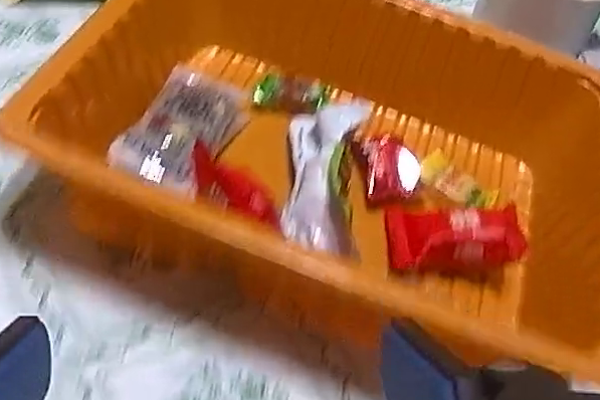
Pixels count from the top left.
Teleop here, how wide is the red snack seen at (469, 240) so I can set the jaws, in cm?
That'd be about 3.0 centimetres.
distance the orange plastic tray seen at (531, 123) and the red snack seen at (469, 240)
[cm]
About 11.4 centimetres apart.
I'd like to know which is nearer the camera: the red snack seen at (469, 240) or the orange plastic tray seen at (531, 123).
Closer: the red snack
